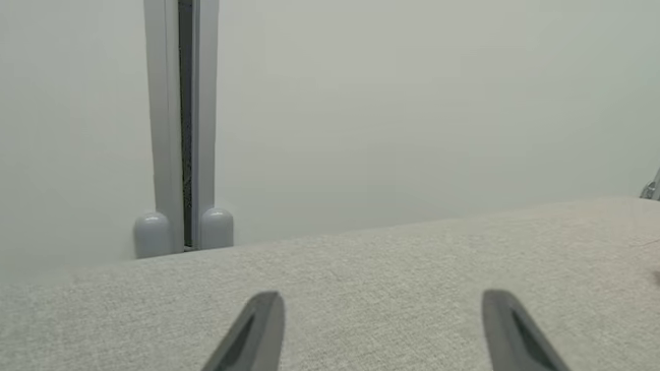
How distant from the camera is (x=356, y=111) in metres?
0.672

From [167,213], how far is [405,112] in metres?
0.335

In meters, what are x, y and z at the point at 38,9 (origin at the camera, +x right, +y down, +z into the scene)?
(-0.249, -0.149, 0.488)

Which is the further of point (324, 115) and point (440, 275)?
point (324, 115)

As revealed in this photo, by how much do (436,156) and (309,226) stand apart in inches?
8.72

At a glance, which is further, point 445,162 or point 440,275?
point 445,162

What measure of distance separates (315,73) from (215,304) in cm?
42.6

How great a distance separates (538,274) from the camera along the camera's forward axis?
303mm

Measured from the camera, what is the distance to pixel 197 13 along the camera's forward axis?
55.0cm

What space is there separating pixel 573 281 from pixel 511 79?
1.739 feet

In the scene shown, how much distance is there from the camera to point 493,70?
2.430 feet

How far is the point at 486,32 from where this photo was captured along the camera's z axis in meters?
0.710

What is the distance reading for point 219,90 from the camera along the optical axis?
0.587 metres

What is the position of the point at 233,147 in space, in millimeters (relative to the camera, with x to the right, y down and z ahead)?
(-110, -42, 619)

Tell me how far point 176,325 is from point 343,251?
4.89 inches

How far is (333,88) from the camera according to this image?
2.116 feet

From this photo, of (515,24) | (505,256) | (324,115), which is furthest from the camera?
(515,24)

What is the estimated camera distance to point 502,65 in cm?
74.7

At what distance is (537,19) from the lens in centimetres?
73.9

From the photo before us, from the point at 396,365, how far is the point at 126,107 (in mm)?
442

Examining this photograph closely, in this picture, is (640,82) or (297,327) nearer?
(297,327)

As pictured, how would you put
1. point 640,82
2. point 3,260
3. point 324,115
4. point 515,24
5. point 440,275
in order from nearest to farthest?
point 440,275 < point 3,260 < point 324,115 < point 515,24 < point 640,82

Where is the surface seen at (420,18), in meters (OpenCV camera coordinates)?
(0.116, -0.208, 0.657)
